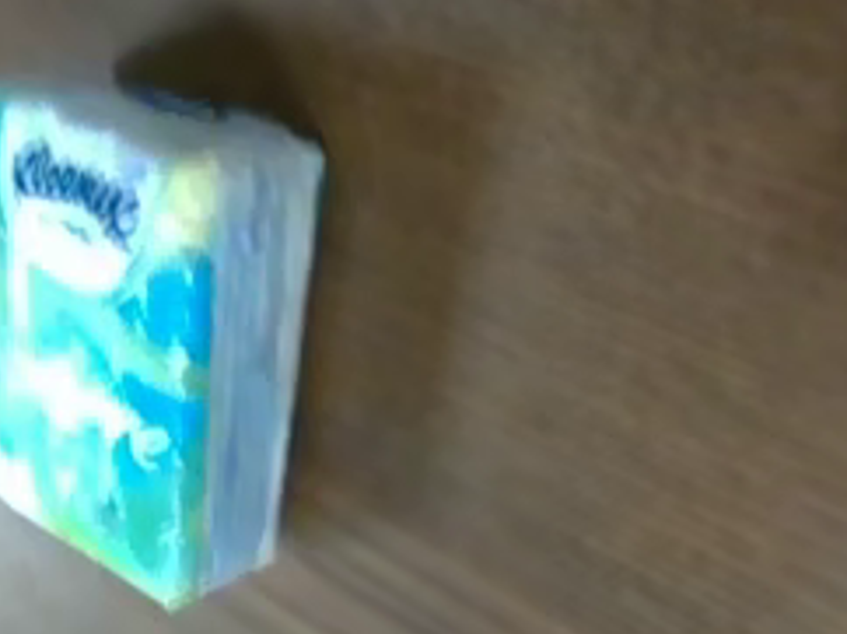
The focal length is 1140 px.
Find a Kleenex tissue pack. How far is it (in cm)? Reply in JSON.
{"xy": [155, 201], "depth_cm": 15.8}
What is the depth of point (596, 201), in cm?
15.0
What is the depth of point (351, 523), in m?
0.19
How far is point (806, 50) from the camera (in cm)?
13.0
